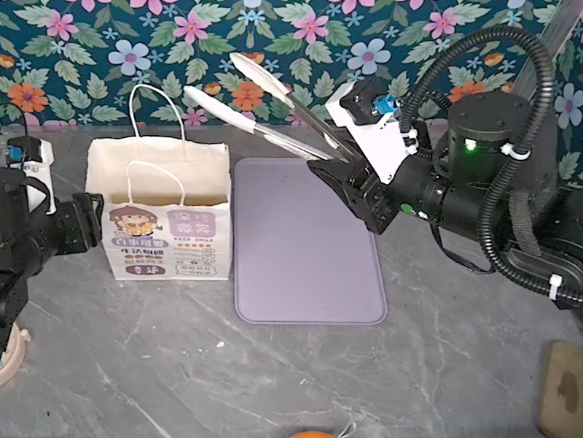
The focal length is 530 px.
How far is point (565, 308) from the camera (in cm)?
40.8
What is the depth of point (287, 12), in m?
1.04
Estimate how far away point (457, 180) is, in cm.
42.3
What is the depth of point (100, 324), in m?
0.95
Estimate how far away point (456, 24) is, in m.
1.06
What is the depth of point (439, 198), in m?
0.46
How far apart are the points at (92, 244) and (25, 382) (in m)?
0.39
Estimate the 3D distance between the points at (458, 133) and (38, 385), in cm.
77.5
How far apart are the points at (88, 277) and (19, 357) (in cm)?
18.5
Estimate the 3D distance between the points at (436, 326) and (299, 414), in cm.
29.3
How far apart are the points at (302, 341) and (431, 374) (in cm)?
21.5
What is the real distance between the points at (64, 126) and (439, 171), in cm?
98.1
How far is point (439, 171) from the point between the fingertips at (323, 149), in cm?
14.3
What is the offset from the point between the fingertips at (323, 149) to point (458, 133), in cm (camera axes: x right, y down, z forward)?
6.5, -0.2, -18.3
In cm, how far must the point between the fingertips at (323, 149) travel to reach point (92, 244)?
29.6
